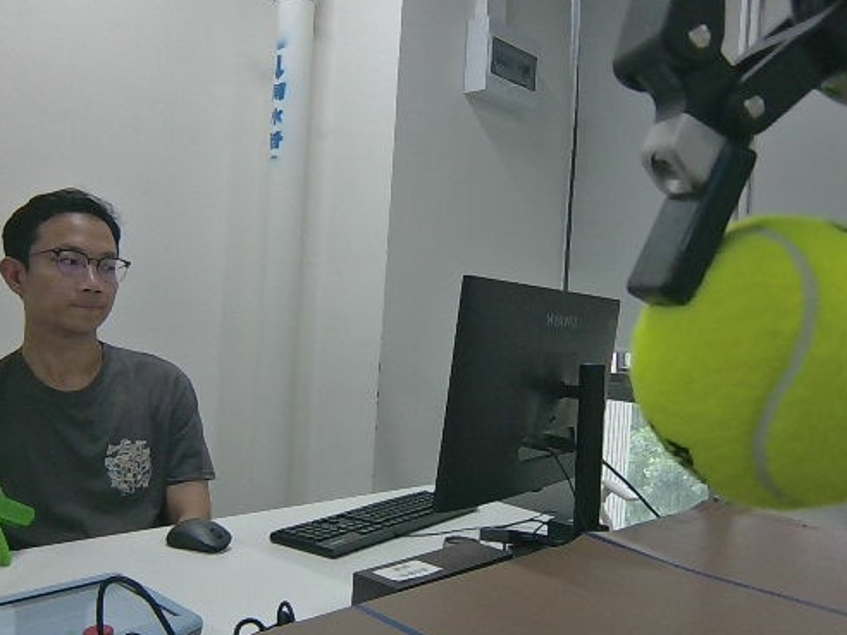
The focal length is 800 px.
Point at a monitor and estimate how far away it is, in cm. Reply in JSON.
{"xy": [532, 345], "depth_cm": 119.1}
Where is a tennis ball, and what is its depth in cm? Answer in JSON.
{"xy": [792, 384], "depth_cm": 23.7}
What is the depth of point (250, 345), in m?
2.641
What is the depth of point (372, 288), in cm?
243.8
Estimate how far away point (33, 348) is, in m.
1.384
